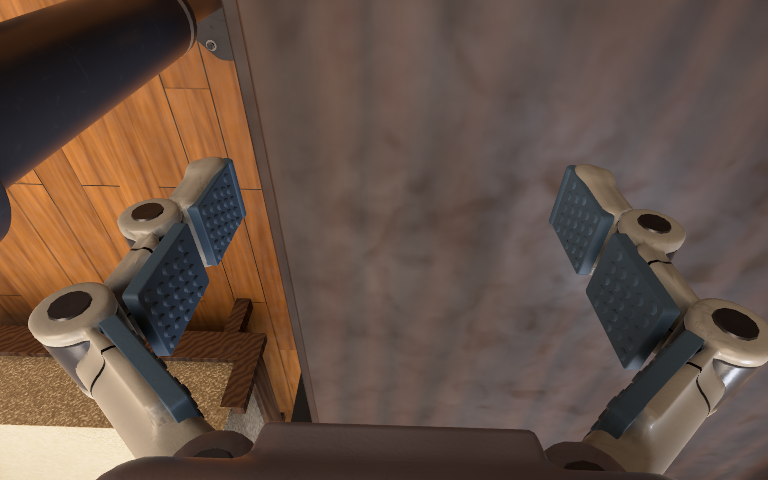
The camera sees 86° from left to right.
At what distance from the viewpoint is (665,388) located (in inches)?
2.82

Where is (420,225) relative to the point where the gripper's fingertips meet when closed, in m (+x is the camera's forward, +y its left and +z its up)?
(0.100, -0.017, -0.009)

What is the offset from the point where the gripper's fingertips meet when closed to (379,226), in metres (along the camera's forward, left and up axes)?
(0.101, 0.007, -0.009)

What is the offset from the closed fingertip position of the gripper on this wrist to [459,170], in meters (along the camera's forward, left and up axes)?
(0.076, -0.035, 0.019)

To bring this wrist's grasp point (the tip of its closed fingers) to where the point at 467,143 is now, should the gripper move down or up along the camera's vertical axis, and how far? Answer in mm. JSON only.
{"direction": "up", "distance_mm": 31}

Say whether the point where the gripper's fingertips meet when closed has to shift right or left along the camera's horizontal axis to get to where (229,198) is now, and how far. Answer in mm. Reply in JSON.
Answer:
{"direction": "left", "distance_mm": 54}

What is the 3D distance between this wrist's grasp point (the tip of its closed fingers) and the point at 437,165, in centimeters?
8.1

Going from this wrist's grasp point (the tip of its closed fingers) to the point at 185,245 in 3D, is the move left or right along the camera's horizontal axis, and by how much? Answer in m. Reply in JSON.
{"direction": "left", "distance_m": 0.055}

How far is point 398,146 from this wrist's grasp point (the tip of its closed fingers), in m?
0.074

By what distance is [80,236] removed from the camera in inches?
59.94

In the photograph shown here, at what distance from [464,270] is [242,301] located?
5.225ft

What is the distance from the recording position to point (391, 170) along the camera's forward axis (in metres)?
0.216

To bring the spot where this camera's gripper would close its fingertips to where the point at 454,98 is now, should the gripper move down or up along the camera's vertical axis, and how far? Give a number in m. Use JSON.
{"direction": "up", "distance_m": 0.048}

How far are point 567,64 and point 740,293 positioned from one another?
0.207 meters

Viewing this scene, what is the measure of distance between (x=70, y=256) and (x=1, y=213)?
5.160 ft

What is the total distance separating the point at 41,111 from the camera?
1.223 feet

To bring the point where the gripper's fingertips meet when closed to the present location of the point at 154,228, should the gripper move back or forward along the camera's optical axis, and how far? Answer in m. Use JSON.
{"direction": "back", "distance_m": 0.035}

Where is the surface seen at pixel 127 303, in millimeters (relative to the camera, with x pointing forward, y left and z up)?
(88, 55, -14)

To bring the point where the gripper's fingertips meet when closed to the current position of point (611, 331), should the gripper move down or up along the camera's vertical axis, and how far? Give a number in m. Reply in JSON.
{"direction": "down", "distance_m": 0.040}

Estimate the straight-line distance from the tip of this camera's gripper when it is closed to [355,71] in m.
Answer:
0.075
